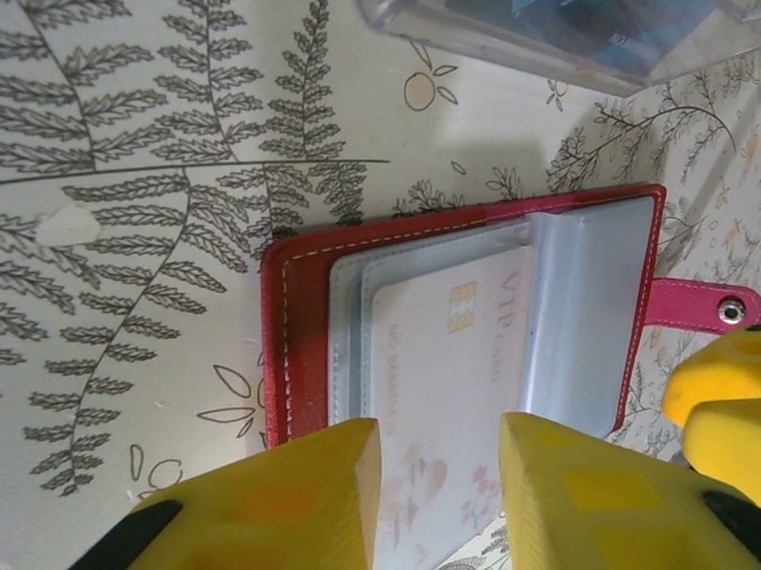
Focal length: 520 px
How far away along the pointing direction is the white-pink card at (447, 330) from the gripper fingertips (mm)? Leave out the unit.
31
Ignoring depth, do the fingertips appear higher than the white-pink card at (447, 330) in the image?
no
